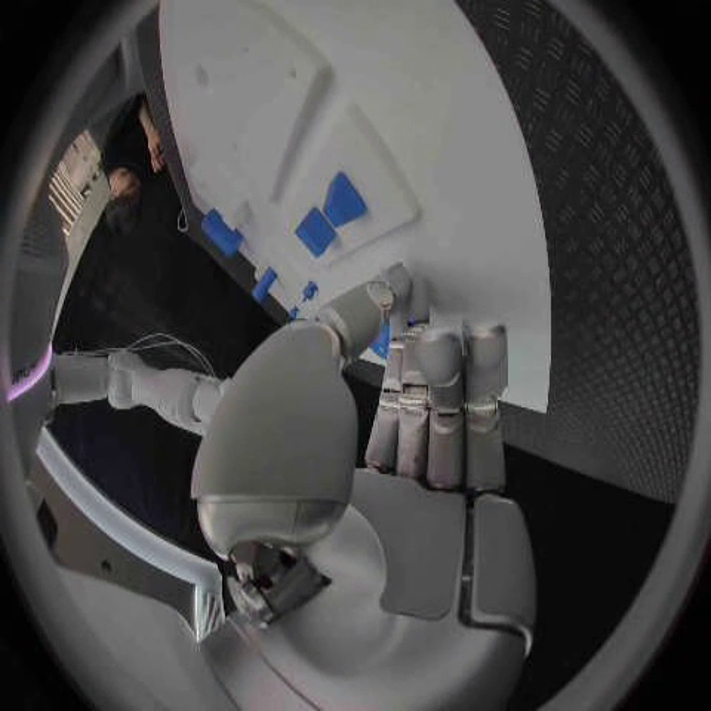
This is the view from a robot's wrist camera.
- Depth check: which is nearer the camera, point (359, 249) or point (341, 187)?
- point (341, 187)
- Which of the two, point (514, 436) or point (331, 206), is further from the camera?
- point (514, 436)
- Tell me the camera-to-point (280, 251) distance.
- 212 mm
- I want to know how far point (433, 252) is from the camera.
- 103 mm
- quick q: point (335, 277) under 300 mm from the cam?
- yes
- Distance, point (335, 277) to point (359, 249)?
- 57 mm
